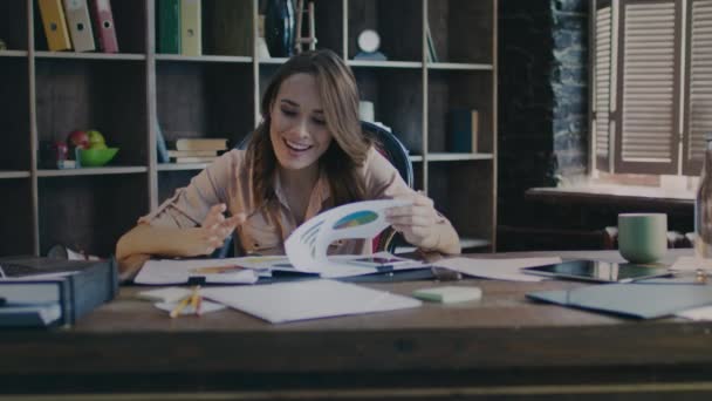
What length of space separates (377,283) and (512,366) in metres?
0.46

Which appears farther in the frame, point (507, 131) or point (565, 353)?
point (507, 131)

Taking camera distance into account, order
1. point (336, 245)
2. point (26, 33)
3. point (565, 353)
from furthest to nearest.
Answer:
point (26, 33), point (336, 245), point (565, 353)

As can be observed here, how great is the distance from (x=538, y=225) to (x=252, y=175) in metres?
2.32

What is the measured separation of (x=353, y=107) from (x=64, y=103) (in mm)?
1842

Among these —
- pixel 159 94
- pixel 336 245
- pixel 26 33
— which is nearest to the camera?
pixel 336 245

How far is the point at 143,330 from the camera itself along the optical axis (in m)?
1.36

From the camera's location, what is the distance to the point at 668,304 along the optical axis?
151 cm

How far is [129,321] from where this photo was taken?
143 cm

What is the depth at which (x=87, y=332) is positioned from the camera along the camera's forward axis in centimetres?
135

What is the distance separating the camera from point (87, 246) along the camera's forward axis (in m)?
4.02

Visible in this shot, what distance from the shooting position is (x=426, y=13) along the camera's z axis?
14.9ft

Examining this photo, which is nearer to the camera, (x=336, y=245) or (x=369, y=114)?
(x=336, y=245)

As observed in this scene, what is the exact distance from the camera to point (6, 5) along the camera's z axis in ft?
11.7

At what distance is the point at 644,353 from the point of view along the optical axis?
139 centimetres

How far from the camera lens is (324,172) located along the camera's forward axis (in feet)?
8.53

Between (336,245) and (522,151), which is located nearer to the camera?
(336,245)

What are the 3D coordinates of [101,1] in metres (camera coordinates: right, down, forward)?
(-0.96, -0.75, 3.62)

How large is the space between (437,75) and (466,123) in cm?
33

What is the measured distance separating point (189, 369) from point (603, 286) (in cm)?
75

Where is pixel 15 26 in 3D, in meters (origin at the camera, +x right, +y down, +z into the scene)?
(-1.25, -0.64, 3.53)

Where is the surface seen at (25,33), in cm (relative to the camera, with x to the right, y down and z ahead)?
(-120, -60, 347)

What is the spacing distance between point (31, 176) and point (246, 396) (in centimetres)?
238
